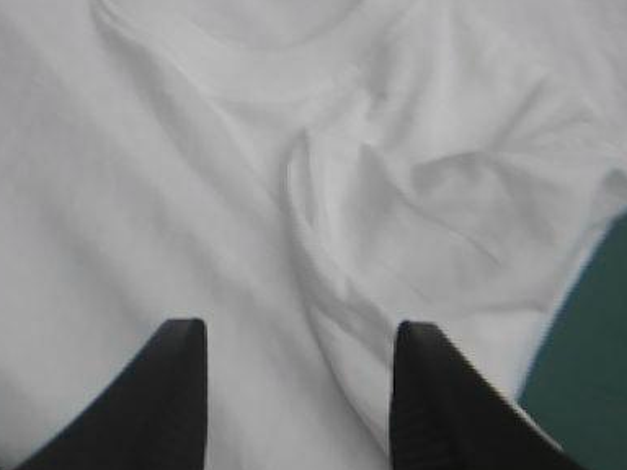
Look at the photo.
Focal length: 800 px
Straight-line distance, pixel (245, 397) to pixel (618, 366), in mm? 144 millimetres.
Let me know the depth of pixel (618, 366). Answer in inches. 12.7 inches.
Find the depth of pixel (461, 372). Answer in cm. 10.3 centimetres.
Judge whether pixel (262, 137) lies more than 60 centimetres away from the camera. No.
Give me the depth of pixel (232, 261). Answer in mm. 325 millimetres.
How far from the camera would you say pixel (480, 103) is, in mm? 339 millimetres.
